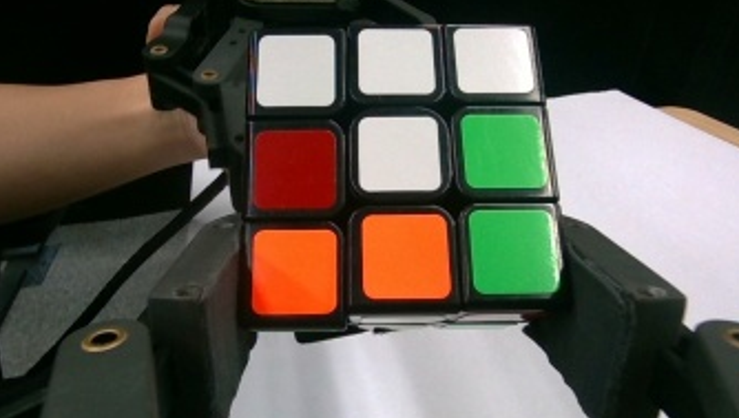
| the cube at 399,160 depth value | 8.3 cm |
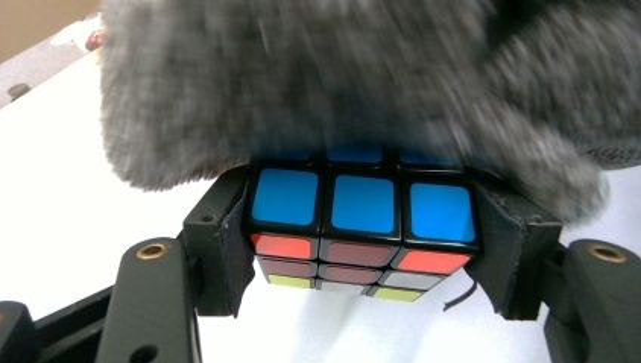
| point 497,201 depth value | 7.6 cm |
